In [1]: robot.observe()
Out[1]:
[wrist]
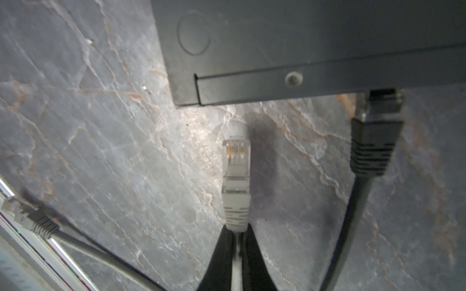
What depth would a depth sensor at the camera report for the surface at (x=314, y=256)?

Around 4.2in.

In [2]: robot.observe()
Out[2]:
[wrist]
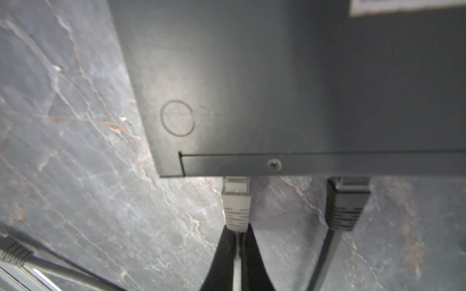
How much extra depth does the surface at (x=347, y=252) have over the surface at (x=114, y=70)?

The surface at (x=347, y=252) is 1.1in farther back.

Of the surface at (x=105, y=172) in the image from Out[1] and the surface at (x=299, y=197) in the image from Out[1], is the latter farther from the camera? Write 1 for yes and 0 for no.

0

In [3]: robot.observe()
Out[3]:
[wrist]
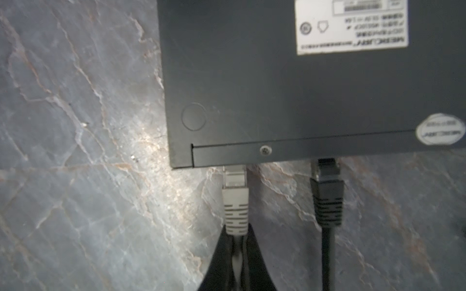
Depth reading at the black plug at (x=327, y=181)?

3.2in.

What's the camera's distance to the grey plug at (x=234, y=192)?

Its depth is about 3.1in.

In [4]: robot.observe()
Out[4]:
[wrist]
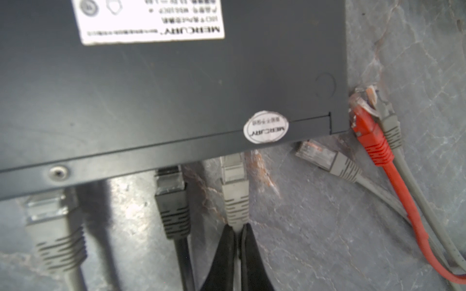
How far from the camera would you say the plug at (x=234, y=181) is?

3.2in or so.

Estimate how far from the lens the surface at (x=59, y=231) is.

The camera is 2.6in from the surface at (x=59, y=231).

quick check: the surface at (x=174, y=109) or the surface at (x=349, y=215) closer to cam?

The surface at (x=174, y=109), by the look of it.

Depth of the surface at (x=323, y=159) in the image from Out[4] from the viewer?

3.8in.

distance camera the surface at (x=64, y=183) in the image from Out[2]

The camera is 4.1in from the surface at (x=64, y=183) in the image from Out[2].

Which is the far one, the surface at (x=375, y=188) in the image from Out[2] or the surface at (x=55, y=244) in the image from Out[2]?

The surface at (x=55, y=244) in the image from Out[2] is further away.

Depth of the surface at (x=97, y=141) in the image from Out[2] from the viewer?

Approximately 3.5in.

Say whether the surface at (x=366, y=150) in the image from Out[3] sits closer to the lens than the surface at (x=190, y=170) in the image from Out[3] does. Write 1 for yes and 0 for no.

1

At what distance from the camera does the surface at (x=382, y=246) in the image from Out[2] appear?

3.8in from the camera.

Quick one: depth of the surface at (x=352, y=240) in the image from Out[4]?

Its depth is about 4.7in.

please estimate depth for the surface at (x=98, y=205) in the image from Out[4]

Estimated at 3.1in.

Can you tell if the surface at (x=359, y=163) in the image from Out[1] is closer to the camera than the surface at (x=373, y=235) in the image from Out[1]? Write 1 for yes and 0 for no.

1

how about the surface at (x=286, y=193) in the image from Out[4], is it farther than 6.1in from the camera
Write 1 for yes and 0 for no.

0

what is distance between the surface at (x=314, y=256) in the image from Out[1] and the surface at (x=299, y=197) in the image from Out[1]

approx 1.8in

